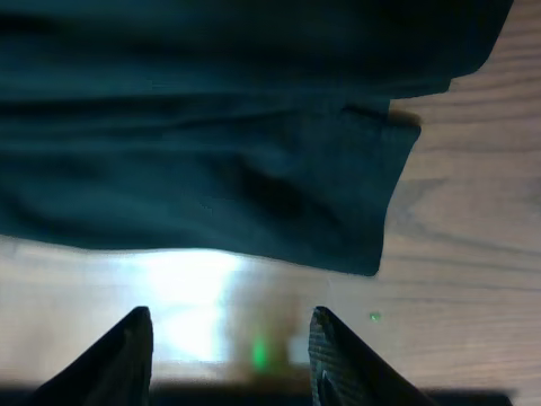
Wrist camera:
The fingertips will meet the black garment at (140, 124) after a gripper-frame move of 4.4 centimeters to the left, 3.1 centimeters up and 10.4 centimeters forward.
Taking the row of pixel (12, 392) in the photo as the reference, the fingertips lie above it.
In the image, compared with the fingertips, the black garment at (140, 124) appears higher.
